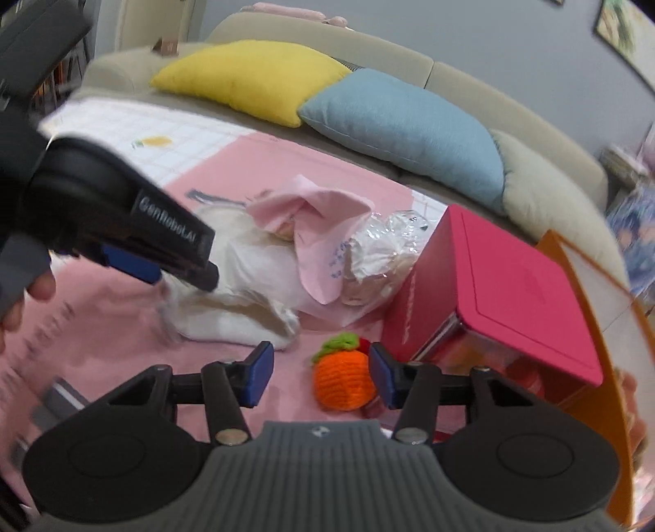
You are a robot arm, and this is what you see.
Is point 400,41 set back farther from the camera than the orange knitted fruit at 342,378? Yes.
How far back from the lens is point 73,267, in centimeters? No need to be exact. 21 centimeters.
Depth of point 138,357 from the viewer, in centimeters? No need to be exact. 18 centimeters.
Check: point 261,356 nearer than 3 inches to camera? No.
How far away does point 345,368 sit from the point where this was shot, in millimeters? 180 millimeters.
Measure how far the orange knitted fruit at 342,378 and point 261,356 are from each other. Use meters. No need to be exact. 0.08 meters.
